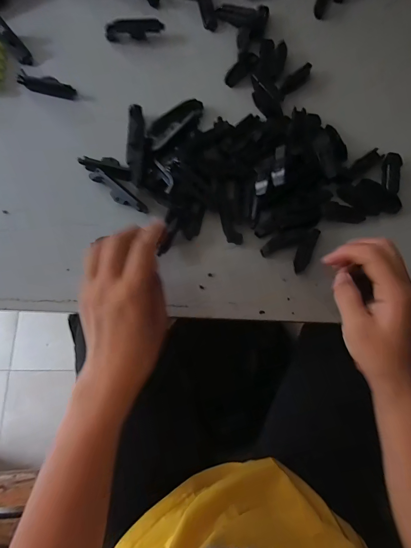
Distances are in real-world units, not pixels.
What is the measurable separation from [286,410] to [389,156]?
0.361 meters

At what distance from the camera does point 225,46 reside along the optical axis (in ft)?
1.290

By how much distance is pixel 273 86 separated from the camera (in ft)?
1.235

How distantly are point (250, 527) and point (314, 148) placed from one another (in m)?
0.418

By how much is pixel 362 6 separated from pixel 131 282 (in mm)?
515

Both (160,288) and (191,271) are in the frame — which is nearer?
(160,288)

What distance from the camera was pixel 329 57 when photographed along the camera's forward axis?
401 mm

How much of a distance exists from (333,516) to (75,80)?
600 mm

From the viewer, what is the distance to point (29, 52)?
388 millimetres

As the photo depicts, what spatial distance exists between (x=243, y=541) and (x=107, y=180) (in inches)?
15.85

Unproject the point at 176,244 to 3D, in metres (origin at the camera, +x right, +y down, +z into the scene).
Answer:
(-0.032, -0.033, 0.337)

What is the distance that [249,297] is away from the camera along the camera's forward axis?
32.5 centimetres

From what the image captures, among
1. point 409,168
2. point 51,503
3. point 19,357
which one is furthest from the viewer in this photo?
point 19,357

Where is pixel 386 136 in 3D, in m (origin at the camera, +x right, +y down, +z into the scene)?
(0.214, -0.163, 0.362)

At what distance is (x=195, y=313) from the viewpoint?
316mm

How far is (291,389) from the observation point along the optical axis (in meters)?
0.455

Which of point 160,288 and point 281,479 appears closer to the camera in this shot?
point 160,288

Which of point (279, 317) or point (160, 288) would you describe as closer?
point (160, 288)

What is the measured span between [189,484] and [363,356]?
0.912 feet

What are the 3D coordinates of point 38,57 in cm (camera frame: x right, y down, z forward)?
(-21.3, -27.6, 38.9)

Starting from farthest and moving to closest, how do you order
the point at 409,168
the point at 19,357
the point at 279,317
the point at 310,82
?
the point at 19,357 → the point at 310,82 → the point at 409,168 → the point at 279,317

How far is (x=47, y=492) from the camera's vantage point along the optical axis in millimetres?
232

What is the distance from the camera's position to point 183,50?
0.397 m
